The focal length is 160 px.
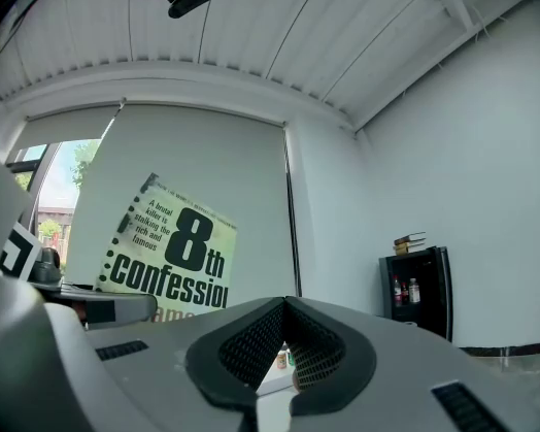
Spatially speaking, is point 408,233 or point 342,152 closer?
point 408,233

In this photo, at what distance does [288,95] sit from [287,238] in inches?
59.30

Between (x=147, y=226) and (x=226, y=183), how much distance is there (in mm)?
1121

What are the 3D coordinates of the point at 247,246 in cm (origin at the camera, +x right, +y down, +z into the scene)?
(-16.8, 23.1, 115.5)

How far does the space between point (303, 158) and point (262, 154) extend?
40.8 centimetres

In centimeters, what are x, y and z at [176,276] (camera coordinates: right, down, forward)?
(-12.5, 7.9, 18.4)

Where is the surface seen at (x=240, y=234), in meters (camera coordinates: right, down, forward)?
(-0.222, 0.139, 1.166)

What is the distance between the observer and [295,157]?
1433mm

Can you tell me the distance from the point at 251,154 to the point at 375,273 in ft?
5.333

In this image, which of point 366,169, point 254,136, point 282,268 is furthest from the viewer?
point 366,169

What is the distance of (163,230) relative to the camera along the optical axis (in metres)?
0.195

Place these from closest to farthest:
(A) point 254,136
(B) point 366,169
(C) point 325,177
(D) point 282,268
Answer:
(D) point 282,268 < (C) point 325,177 < (A) point 254,136 < (B) point 366,169

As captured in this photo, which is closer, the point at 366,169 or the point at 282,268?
the point at 282,268

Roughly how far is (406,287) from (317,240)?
788 mm

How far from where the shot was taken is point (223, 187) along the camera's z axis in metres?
1.230

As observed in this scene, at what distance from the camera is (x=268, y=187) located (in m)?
1.377

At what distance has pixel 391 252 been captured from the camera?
1.355 metres

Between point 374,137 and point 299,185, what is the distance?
4.376ft

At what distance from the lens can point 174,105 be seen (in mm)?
1285

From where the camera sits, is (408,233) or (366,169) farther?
(366,169)

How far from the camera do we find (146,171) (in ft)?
3.429

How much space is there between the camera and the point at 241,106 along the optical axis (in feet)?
4.715

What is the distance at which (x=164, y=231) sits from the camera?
19.6 cm
